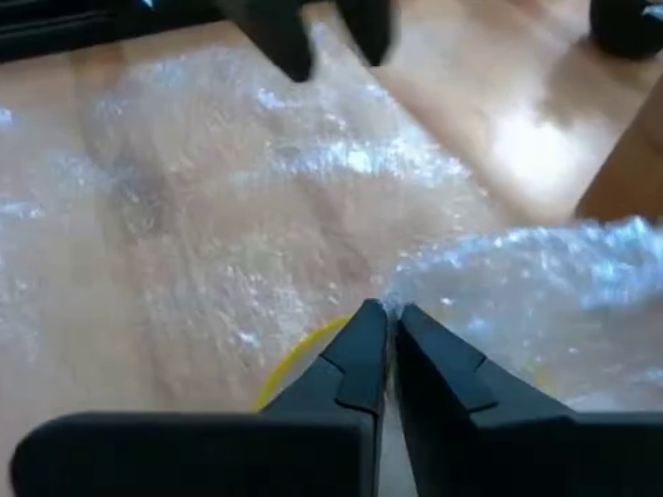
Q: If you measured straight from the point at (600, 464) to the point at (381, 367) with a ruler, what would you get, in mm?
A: 39 mm
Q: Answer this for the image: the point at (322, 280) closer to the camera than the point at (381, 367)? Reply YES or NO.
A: NO
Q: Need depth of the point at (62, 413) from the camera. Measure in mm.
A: 200 mm
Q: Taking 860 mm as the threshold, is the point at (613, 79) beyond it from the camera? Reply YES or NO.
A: NO
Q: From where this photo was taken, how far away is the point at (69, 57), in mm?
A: 365 mm
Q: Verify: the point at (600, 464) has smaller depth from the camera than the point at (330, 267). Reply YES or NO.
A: YES
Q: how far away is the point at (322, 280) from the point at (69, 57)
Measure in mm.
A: 291 mm
